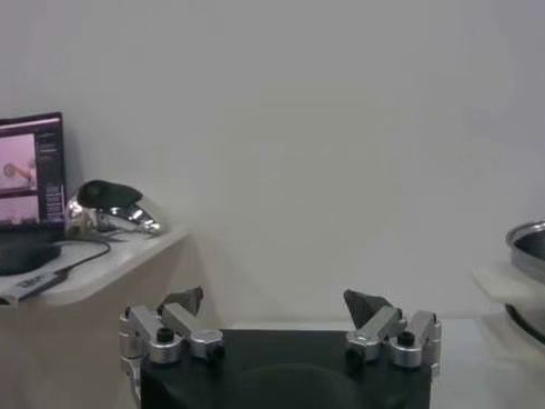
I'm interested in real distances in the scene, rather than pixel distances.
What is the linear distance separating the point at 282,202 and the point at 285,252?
0.328 feet

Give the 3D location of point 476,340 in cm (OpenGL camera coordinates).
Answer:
(33.2, -22.1, -59.9)

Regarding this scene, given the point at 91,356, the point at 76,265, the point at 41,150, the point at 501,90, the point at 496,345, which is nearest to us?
the point at 496,345

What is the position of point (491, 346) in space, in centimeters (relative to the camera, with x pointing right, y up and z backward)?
(21.6, -14.0, -36.3)

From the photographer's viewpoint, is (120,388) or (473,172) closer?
(473,172)

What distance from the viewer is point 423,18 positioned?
2.102ft

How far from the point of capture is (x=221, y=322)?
772mm

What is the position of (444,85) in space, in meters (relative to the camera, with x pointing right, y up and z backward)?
(0.302, 0.209, -0.647)

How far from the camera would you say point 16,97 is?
0.78 meters

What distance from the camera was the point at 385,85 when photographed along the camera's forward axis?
26.04 inches

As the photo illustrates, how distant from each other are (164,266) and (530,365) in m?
0.64

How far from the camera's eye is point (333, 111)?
2.233ft

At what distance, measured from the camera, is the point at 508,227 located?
2.158 feet

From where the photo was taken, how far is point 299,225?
2.349ft

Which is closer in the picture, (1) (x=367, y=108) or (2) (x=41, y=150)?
(1) (x=367, y=108)

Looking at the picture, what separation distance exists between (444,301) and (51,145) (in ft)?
2.77

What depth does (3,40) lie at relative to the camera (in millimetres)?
774

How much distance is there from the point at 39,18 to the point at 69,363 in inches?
30.81

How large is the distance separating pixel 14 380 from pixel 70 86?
0.74m

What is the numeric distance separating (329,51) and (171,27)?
31.3 cm

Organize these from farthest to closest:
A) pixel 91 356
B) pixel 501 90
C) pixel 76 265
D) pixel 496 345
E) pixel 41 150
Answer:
pixel 91 356, pixel 41 150, pixel 501 90, pixel 76 265, pixel 496 345

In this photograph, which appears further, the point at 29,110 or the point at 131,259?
the point at 29,110

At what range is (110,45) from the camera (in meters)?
0.73
